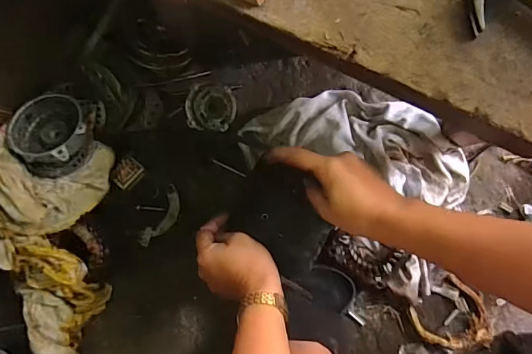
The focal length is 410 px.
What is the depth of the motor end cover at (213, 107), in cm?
69.9
